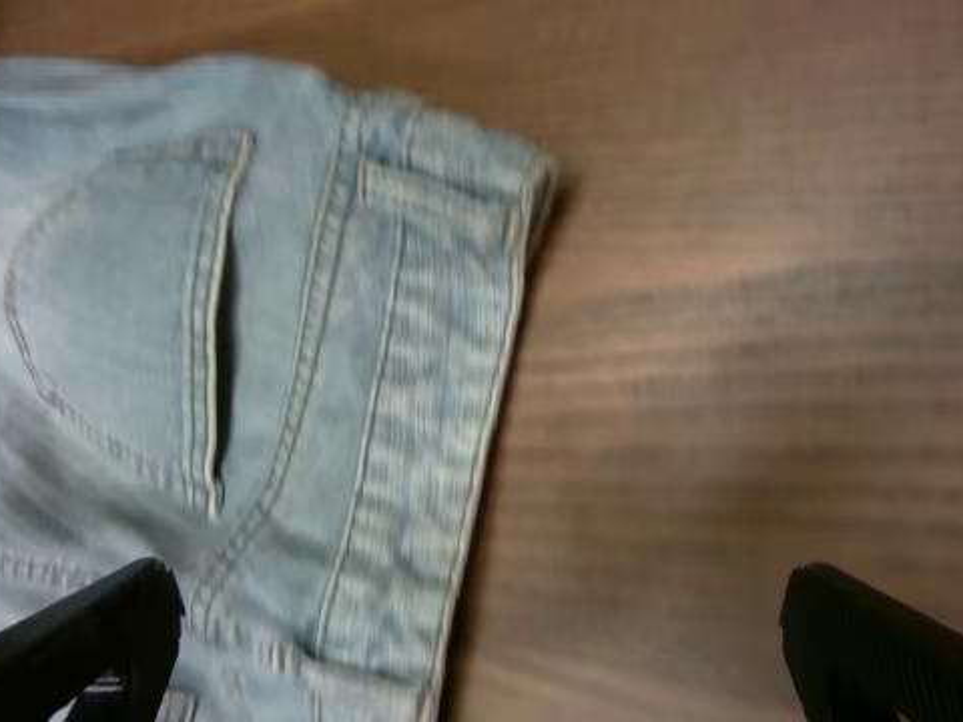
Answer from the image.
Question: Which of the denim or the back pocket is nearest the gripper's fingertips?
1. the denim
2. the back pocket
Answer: 1. the denim

